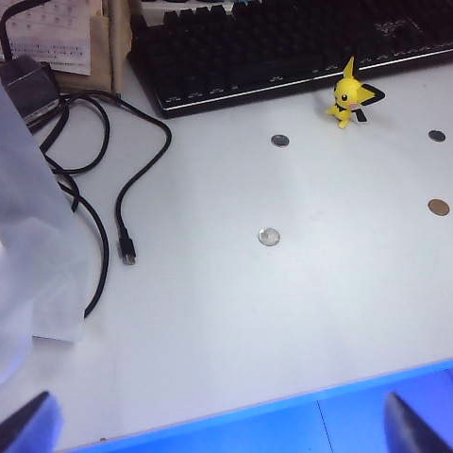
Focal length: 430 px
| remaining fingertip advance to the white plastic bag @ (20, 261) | 18.4 cm |
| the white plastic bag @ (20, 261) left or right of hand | left |
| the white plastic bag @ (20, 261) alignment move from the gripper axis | left: 15.9 cm, down: 8.6 cm |
